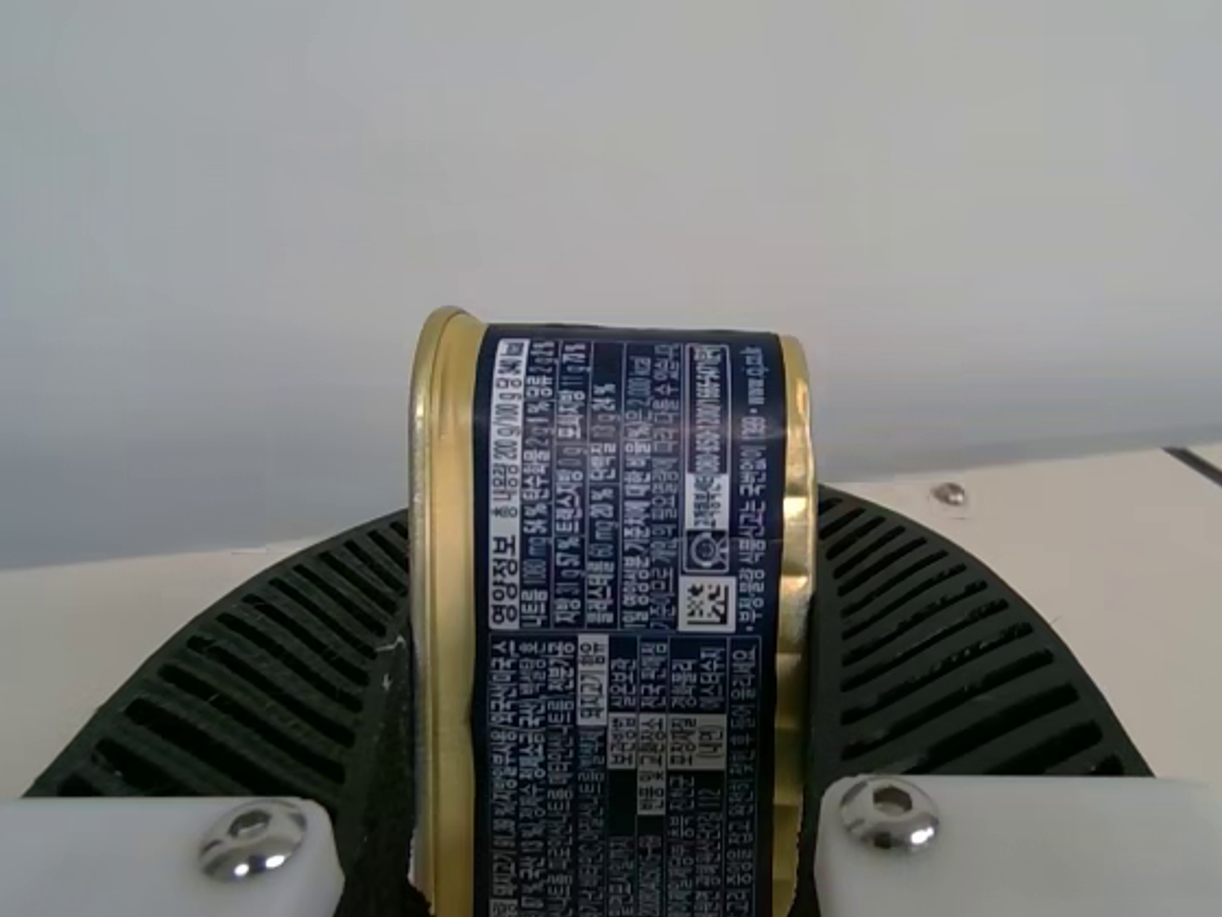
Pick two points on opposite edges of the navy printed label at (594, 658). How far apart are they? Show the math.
Physical size ~ 3.5 cm
Edges: (478, 658), (773, 658)
Size in pixels = 773 - 478 = 295 px
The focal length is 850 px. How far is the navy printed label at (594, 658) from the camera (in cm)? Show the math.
Distance from the camera = focal length * physical size / size in pixels = 850 * 3.5 / 295 = 10.1 cm
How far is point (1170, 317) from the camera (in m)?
0.450
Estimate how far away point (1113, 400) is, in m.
0.471
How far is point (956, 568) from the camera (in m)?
0.108
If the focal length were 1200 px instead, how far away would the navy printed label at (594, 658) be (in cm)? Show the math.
Distance from the camera = focal length * physical size / size in pixels = 1200 * 3.5 / 295 = 14.2 cm
